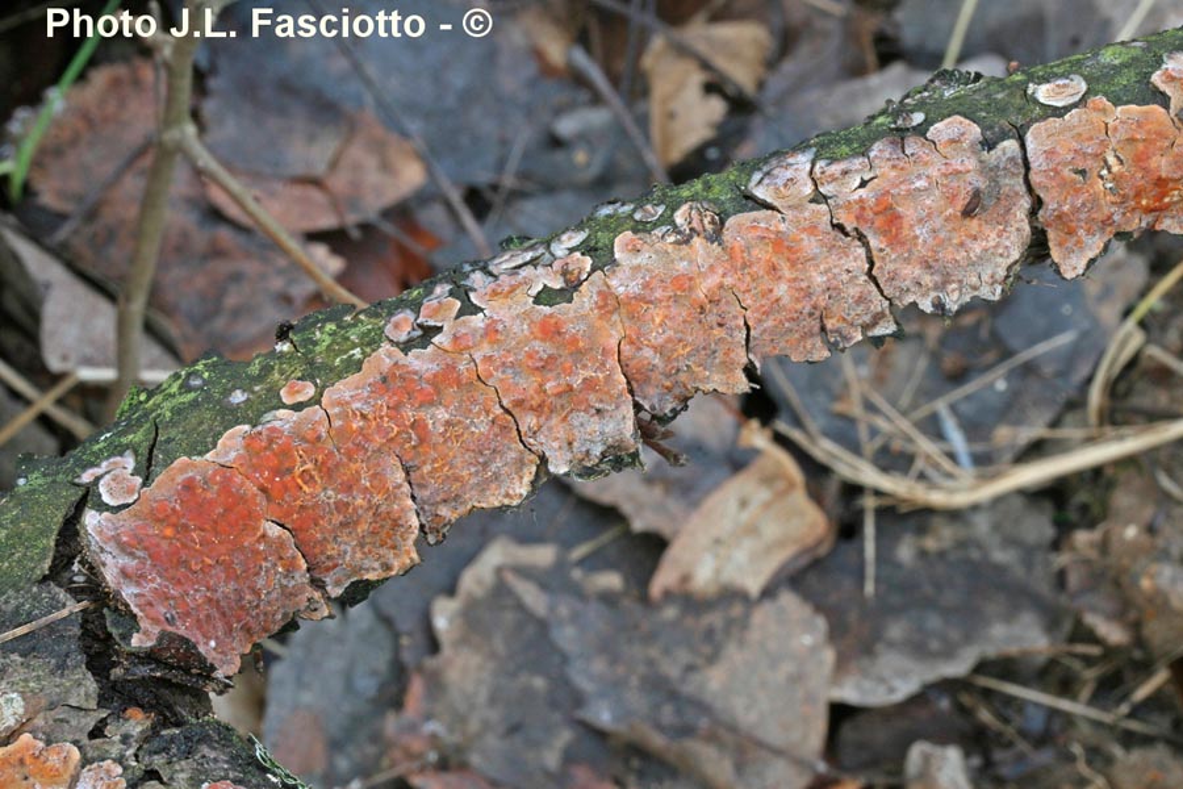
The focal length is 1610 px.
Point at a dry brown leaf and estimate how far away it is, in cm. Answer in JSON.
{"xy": [745, 531], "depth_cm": 20.2}
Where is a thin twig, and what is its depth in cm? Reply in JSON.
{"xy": [260, 215], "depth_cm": 18.3}
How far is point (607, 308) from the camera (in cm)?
13.1
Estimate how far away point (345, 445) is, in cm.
13.0
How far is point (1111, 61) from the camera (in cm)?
13.5
